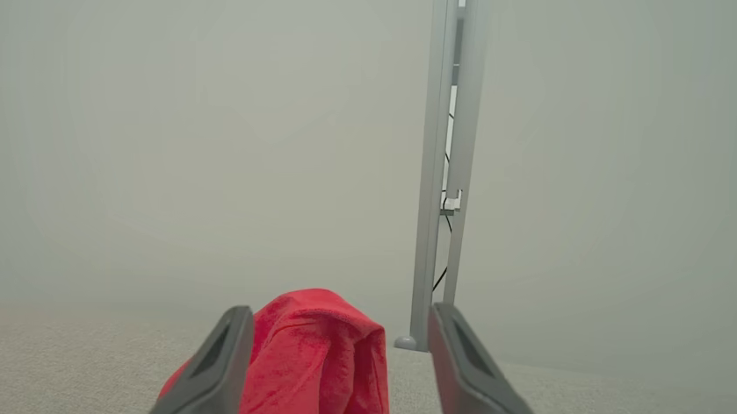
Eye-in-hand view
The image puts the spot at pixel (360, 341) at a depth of 23.1 cm.
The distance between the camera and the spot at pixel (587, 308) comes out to 68.4 cm.
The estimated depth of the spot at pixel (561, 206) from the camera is 66.8 cm.
